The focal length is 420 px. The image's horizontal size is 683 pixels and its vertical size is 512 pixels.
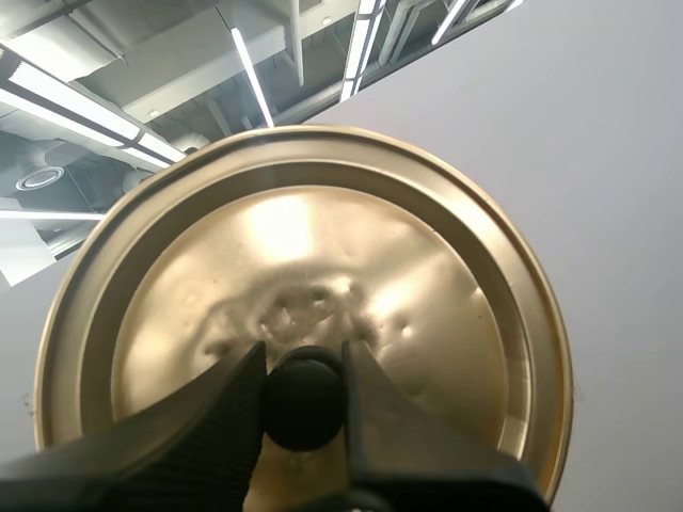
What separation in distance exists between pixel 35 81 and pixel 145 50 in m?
0.680

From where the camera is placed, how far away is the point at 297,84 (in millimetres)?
3459

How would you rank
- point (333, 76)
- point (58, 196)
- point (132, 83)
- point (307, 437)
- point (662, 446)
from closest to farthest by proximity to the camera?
point (307, 437), point (662, 446), point (132, 83), point (58, 196), point (333, 76)

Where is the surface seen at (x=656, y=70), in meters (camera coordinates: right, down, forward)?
(0.266, -0.159, 0.355)

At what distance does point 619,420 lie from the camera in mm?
337

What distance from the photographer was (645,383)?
1.113ft

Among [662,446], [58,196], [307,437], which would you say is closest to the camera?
[307,437]

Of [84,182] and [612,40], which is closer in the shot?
[612,40]

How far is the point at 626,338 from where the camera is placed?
34.2 centimetres

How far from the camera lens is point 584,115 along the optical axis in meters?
0.351

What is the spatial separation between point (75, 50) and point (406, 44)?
2.303 meters

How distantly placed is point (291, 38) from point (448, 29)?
1.224 m

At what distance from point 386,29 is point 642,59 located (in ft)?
9.721

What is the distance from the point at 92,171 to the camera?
3267 millimetres

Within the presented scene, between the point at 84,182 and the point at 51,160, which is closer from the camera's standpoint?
the point at 51,160

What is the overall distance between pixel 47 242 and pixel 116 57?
168.9 cm

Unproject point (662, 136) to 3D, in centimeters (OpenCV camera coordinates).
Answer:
(26.6, -10.1, 34.9)

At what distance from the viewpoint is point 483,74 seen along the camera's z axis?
352 millimetres

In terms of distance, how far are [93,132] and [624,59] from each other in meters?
2.600

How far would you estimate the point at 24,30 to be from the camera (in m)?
1.852

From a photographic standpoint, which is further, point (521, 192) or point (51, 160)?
point (51, 160)

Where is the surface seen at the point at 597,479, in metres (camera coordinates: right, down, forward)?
(0.199, 0.181, 0.330)

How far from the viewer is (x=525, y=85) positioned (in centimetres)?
35.2
